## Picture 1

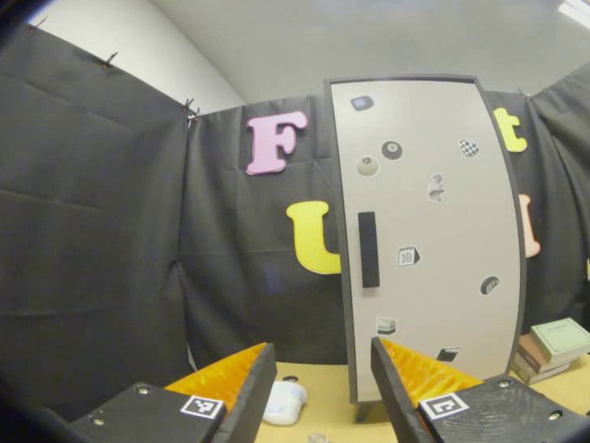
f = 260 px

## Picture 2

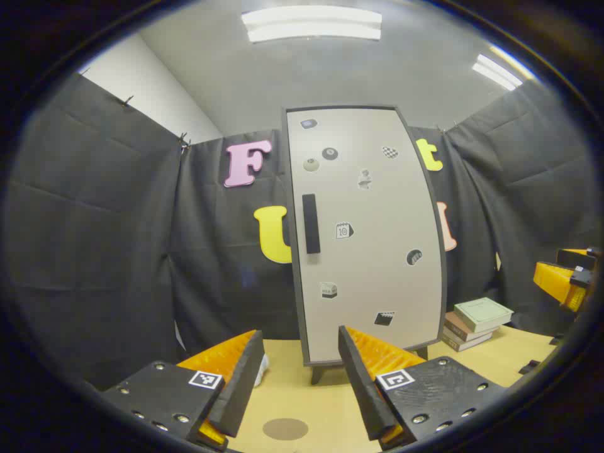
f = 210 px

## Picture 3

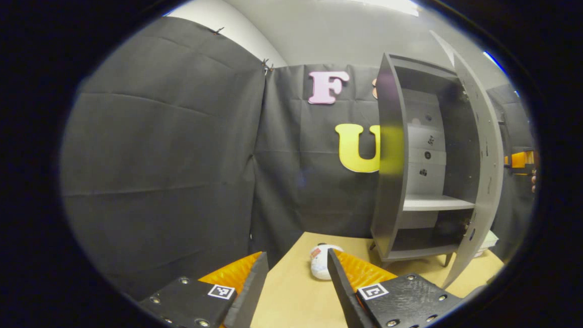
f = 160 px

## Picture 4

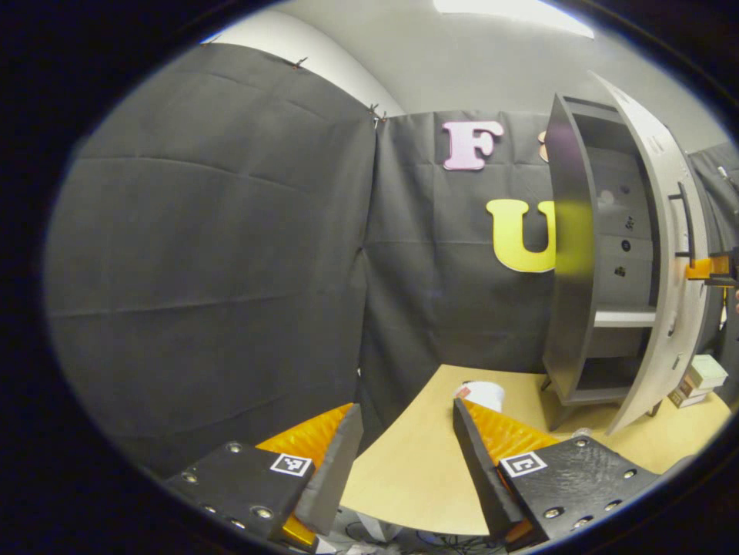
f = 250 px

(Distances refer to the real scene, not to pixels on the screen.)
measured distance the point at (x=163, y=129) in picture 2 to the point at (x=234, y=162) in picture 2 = 0.65 m
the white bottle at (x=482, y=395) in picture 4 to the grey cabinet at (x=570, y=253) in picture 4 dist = 0.48 m
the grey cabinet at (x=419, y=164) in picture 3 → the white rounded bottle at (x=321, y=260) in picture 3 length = 0.68 m
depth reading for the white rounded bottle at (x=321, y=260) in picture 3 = 0.49 m
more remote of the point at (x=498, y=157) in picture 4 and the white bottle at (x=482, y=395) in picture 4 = the point at (x=498, y=157) in picture 4
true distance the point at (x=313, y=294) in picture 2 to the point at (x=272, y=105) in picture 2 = 2.89 m
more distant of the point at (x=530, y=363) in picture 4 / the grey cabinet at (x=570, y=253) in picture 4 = the point at (x=530, y=363) in picture 4
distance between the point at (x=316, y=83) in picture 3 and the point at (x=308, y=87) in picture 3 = 0.07 m
